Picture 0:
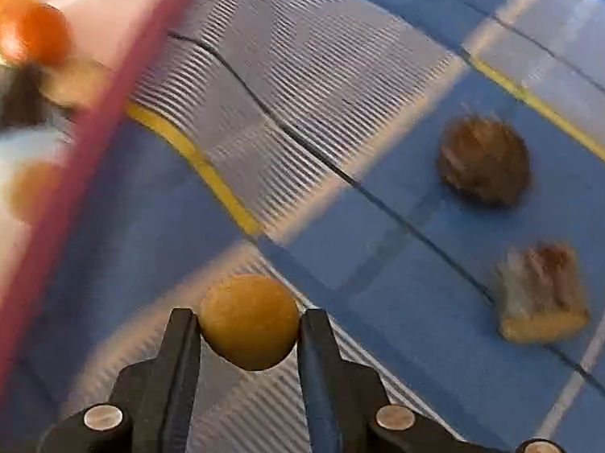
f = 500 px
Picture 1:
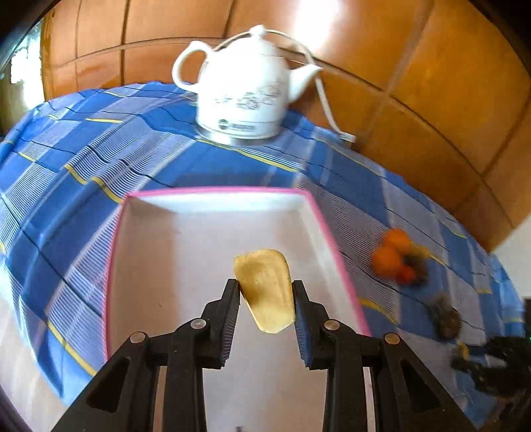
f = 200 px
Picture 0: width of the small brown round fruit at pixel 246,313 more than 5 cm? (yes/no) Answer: no
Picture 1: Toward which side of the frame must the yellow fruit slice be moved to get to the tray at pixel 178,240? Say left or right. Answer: left
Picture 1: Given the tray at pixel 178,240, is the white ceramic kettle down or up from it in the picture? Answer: up
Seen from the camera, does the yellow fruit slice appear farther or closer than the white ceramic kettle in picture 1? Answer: closer
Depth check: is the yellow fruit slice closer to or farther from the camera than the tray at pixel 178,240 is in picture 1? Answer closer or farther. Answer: closer
